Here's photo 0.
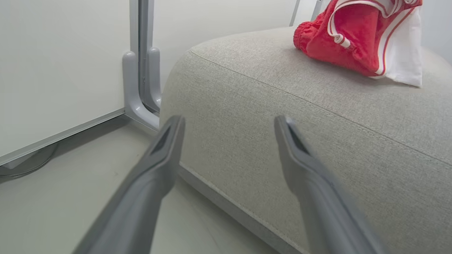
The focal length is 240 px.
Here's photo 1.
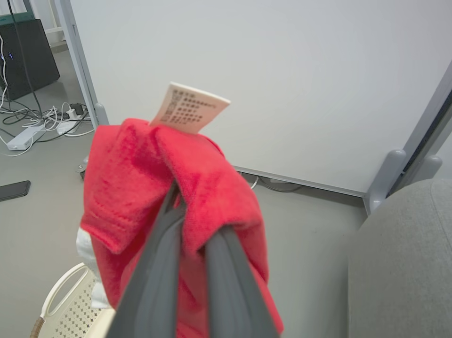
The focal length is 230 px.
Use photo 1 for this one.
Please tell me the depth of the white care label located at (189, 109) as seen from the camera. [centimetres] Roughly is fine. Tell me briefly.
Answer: About 8 cm from the camera.
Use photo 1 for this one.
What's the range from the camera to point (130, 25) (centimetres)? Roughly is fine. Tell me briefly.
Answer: Maybe 60 cm.
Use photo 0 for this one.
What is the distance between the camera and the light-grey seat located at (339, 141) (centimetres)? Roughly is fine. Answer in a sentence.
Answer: It's about 28 cm away.
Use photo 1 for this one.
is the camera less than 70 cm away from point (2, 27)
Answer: no
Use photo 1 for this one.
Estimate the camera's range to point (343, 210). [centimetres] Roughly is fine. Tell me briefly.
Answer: Roughly 78 cm from the viewpoint.
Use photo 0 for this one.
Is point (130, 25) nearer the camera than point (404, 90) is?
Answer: no
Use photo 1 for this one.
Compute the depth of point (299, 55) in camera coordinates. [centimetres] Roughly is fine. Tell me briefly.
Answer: Roughly 55 cm.
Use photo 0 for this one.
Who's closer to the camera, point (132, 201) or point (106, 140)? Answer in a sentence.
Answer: I'd say point (132, 201).
